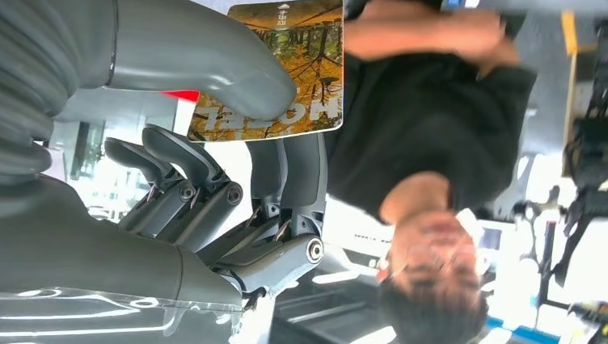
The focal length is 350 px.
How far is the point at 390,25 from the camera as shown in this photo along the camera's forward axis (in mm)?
614

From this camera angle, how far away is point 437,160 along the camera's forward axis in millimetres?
642

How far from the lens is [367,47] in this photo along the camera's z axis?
644 millimetres

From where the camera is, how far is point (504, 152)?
0.67 metres

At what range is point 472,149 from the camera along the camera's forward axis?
654 millimetres

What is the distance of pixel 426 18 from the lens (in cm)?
59.9

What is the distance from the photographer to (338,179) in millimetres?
673

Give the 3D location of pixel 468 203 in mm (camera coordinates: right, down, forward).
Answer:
(305, 58, 657)

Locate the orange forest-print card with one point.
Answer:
[318,67]

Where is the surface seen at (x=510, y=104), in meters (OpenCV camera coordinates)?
(0.394, -0.129, 0.680)

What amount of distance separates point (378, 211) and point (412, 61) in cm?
30.3

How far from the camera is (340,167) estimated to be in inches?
26.55
